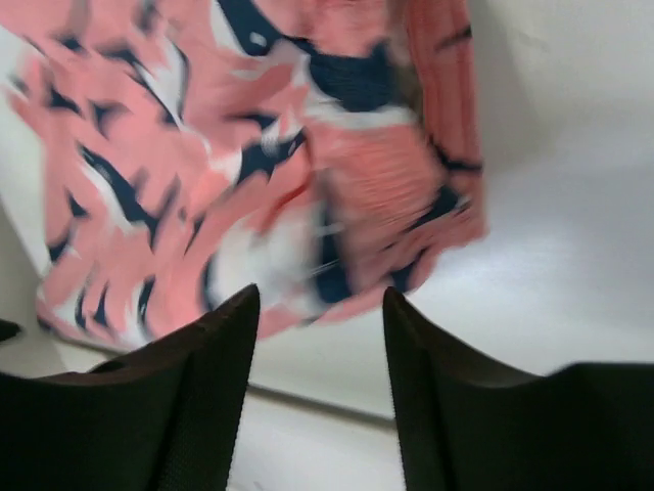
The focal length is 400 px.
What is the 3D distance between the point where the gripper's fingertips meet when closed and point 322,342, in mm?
192

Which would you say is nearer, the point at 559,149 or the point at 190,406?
the point at 190,406

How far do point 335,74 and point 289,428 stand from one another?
13.49 inches

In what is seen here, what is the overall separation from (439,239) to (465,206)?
0.020 metres

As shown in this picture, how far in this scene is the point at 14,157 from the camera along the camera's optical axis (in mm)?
522

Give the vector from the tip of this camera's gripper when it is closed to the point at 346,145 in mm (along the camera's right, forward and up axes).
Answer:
(11, 26, 61)

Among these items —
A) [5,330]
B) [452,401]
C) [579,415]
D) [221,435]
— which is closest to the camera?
[579,415]

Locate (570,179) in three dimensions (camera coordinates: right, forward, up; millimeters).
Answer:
(112, 190, 30)

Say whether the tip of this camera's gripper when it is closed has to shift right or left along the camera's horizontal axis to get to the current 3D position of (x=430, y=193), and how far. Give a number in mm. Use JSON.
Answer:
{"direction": "right", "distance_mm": 47}

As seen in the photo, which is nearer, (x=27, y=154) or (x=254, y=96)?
(x=254, y=96)

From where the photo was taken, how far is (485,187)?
0.213 metres

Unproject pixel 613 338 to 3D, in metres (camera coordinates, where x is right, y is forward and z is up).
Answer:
(0.144, 0.206, -0.049)

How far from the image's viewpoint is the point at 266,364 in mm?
387

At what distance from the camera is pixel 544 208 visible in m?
0.201

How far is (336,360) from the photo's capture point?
0.329m

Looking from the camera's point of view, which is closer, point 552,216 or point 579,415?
point 579,415

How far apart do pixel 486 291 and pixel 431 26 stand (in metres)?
0.145

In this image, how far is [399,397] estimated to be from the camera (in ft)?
0.375

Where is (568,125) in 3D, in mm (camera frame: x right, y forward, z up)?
(107, 182, 54)

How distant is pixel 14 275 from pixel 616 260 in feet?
2.671

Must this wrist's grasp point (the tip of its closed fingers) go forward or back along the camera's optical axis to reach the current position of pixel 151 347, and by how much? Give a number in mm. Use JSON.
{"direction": "back", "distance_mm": 61}

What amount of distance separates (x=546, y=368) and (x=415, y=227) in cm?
13.0

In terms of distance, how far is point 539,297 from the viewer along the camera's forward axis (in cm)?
21.9

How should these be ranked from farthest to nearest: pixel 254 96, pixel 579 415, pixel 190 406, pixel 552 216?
1. pixel 254 96
2. pixel 552 216
3. pixel 190 406
4. pixel 579 415

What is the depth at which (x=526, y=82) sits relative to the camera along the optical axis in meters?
0.184

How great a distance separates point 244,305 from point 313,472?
0.350 metres

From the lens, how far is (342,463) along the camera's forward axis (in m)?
0.369
